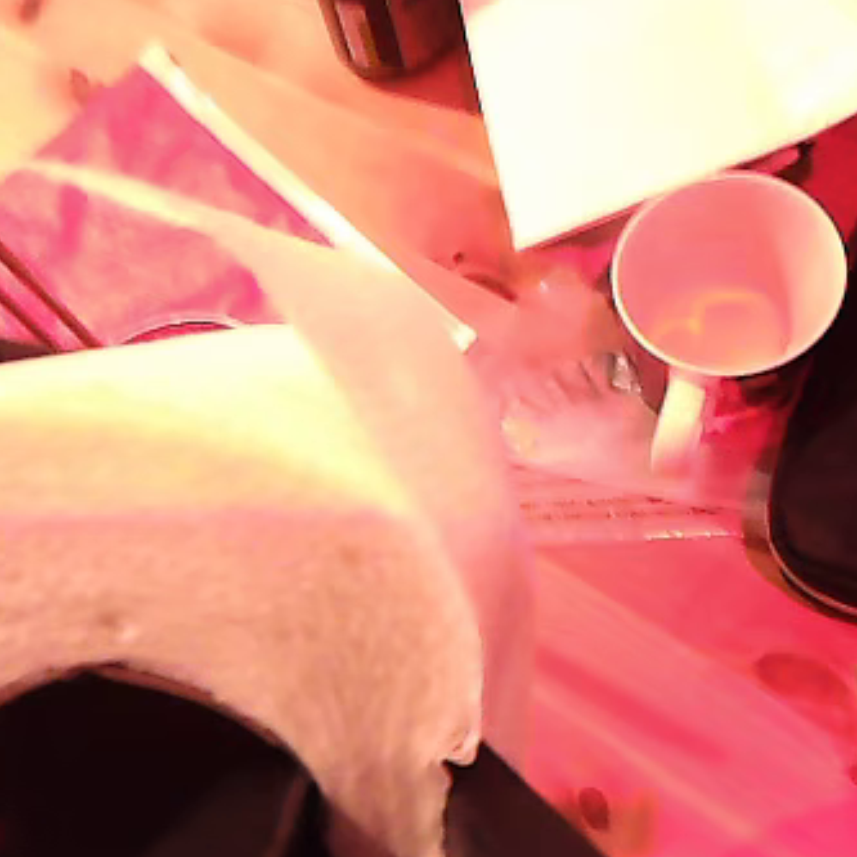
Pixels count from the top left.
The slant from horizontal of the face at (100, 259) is 0 degrees.
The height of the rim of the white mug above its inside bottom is 7.2 cm.
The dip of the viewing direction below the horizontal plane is 67 degrees.
